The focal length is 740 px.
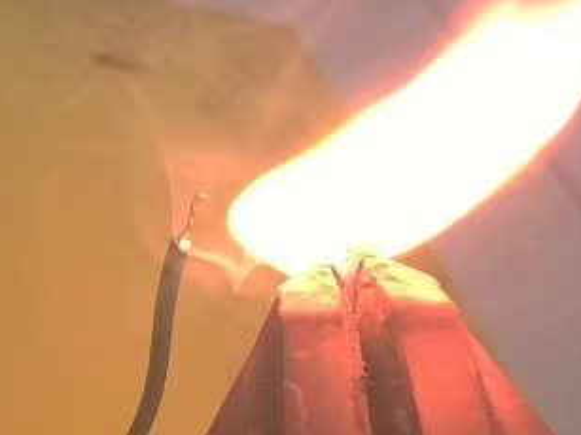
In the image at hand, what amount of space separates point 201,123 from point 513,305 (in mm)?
220

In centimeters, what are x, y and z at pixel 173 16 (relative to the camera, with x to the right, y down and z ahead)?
(-7.1, -12.1, 44.5)

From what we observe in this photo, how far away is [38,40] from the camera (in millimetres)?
359

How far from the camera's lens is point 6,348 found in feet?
0.785

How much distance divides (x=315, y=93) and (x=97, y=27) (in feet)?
0.475

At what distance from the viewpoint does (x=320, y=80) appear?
19.26 inches

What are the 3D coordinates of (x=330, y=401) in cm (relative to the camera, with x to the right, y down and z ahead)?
(0.4, 1.7, 6.9)

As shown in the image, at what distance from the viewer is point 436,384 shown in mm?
71

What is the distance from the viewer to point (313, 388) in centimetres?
7.0

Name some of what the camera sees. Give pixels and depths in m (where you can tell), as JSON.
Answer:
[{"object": "match", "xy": [347, 267], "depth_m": 0.101}, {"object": "green candle", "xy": [152, 392]}]

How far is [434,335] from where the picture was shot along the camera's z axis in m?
0.077

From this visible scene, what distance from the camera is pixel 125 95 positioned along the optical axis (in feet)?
1.202

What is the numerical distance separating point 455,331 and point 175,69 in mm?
350

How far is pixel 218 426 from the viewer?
0.235ft
